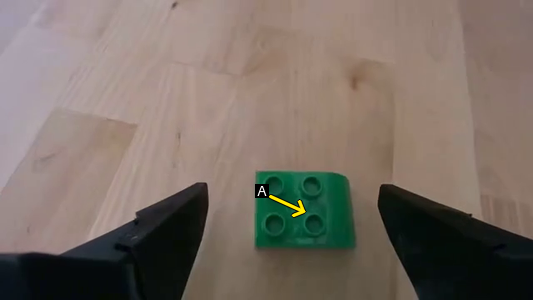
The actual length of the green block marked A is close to 4.6 centimeters.
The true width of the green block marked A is 3.2 centimeters.
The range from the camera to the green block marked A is 11.6 centimeters.
